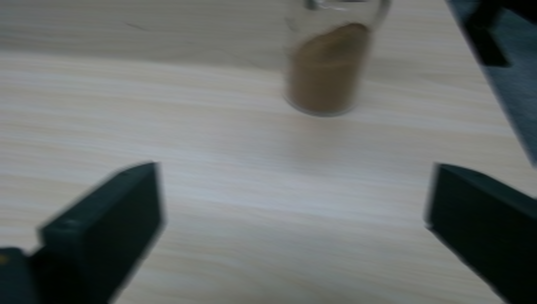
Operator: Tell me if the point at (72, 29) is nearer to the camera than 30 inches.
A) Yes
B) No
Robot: A
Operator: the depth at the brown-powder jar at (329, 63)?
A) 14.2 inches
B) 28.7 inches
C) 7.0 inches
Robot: C
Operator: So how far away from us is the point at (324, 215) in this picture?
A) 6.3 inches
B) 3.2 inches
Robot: A
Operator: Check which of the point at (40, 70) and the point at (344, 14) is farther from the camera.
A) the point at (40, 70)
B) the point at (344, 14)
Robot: A
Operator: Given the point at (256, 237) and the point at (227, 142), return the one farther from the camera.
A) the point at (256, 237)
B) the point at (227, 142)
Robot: B
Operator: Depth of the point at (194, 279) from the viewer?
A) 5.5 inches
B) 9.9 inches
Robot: A
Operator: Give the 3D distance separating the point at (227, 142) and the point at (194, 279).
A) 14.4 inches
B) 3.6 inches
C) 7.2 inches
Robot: B
